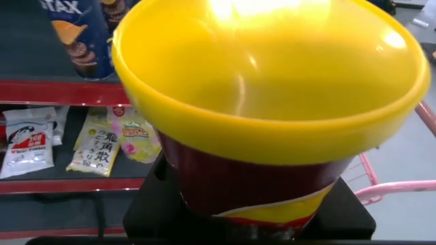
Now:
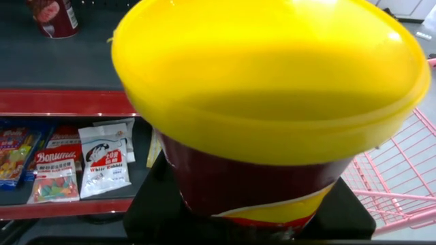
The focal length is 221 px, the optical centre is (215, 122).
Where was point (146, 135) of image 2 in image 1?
[79, 119]
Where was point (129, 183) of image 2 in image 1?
[52, 165]
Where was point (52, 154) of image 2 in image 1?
out of view
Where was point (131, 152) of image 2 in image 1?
[58, 135]
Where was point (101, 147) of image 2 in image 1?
[26, 129]
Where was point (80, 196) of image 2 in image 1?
[1, 176]
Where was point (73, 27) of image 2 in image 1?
out of view
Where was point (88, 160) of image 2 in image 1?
[10, 142]
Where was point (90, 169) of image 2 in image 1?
[11, 150]
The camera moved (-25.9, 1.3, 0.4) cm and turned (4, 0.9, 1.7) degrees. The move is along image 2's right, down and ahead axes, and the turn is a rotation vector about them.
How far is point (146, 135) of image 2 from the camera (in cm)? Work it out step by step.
Match in image 1: (79, 119)
Lens distortion: small
Corrected for the turn = (79, 119) rotated by (-4, -0.9, -1.7) degrees = (74, 139)
Shift in x = 74 - 146 = -72 px
Pixels from centre = 74 - 215 = -141 px
Depth = (focal length * move right - pixels from centre * move ahead) / shift = (221 * (-25.9) - (-141) * 0.4) / (-72) = (-5723.9 - (-56.4)) / (-72) = -5667.5 / (-72) = 78.7 cm
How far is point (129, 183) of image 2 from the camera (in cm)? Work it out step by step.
Match in image 1: (52, 165)
Lens distortion: small
Corrected for the turn = (52, 165) rotated by (-4, -0.9, -1.7) degrees = (45, 187)
Shift in x = 45 - 129 = -84 px
Pixels from centre = 45 - 215 = -170 px
Depth = (focal length * move right - pixels from centre * move ahead) / shift = (221 * (-25.9) - (-170) * 0.4) / (-84) = (-5723.9 - (-68)) / (-84) = -5655.9 / (-84) = 67.3 cm
